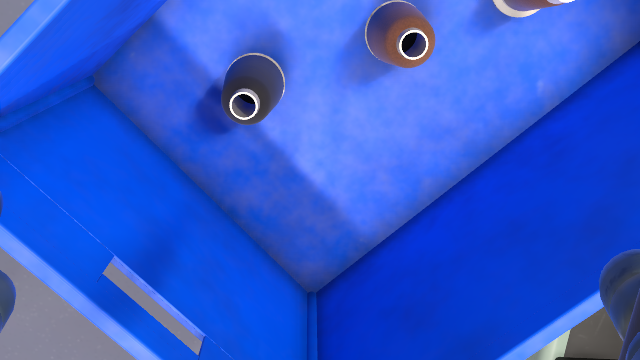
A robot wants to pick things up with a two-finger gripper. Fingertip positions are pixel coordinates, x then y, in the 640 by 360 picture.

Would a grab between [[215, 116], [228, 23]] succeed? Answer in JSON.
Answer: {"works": false, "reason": "slips"}

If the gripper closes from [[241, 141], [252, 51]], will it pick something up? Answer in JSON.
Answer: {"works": true}

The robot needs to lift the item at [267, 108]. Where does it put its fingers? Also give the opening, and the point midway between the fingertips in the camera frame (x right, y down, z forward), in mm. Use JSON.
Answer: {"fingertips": [[216, 75], [282, 109]], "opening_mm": 70, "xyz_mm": [-67, -83, 538]}

